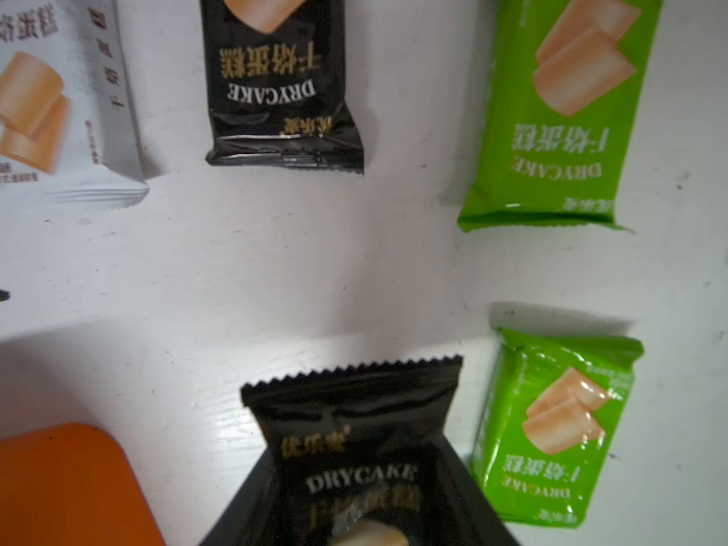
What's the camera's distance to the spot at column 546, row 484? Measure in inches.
4.8 in
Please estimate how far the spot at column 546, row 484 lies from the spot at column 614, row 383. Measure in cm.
4.5 cm
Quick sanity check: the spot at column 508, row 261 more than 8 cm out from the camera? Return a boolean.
True
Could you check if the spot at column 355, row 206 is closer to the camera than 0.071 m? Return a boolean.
False
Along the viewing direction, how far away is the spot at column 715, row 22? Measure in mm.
103 mm
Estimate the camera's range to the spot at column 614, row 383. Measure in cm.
11.3 cm
